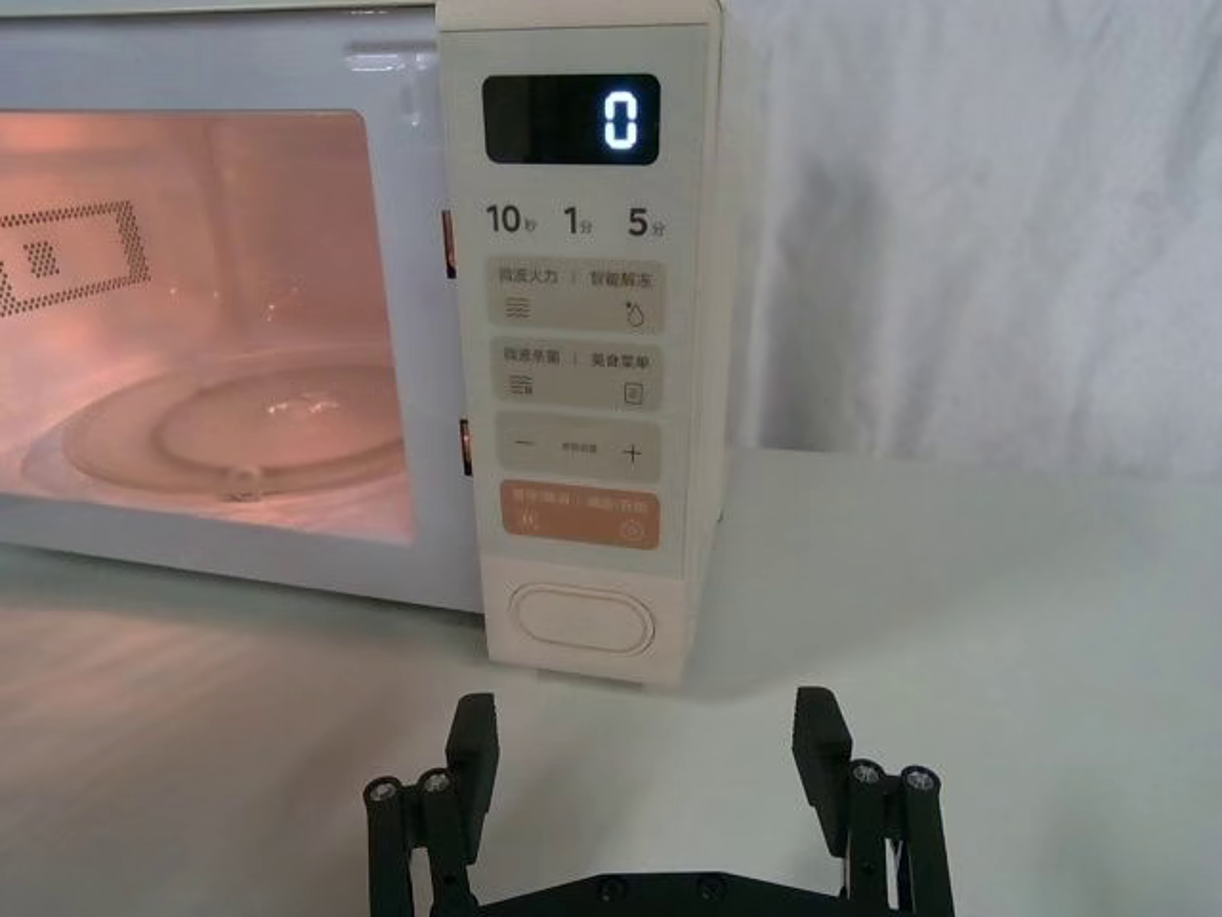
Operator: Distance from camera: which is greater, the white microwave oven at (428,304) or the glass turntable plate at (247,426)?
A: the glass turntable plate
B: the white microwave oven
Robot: A
